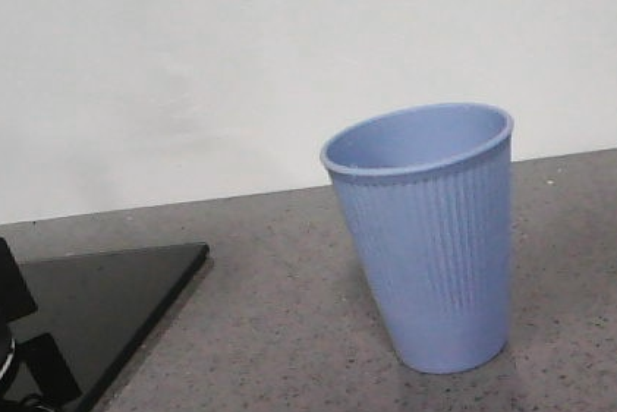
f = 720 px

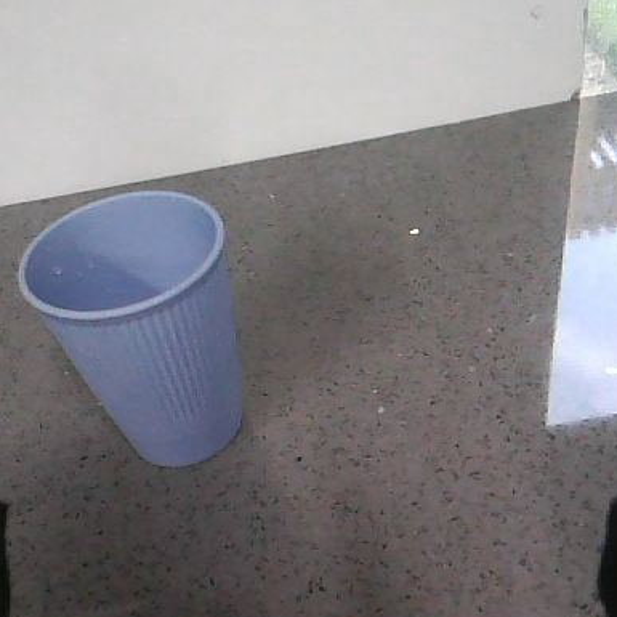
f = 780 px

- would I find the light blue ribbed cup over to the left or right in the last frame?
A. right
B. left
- B. left
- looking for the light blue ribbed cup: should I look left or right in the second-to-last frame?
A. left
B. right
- B. right
